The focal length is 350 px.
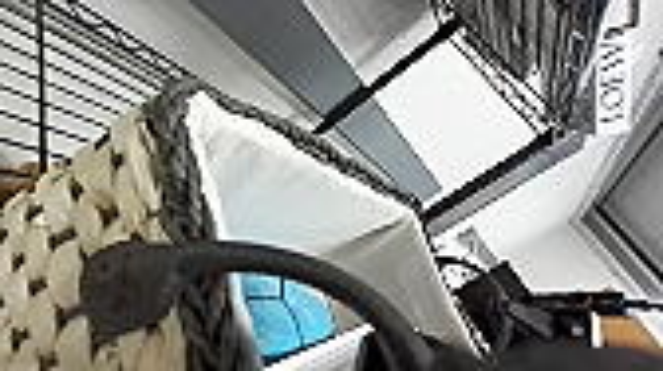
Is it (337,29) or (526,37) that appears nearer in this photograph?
(526,37)

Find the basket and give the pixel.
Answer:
[278,187]

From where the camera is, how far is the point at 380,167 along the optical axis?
1.17 metres

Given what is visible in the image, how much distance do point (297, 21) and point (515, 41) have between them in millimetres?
353

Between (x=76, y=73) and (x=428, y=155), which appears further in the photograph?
(x=428, y=155)

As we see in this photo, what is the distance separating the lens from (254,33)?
1.972 feet

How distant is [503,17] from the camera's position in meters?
0.52

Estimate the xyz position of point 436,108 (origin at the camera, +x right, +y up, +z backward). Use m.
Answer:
(0.327, 0.260, -1.058)

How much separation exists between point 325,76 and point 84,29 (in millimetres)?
424

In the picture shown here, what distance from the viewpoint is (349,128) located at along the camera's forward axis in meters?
0.93

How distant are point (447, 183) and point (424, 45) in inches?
35.09

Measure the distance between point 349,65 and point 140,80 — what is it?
405 mm

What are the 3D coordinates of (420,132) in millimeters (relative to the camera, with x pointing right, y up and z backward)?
(299, 202, -1130)

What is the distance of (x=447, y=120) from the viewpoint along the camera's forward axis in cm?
113.7

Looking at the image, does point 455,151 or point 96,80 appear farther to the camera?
point 455,151

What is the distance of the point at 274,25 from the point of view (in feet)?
1.98

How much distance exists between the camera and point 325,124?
0.86 meters

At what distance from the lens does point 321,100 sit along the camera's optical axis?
31.64 inches
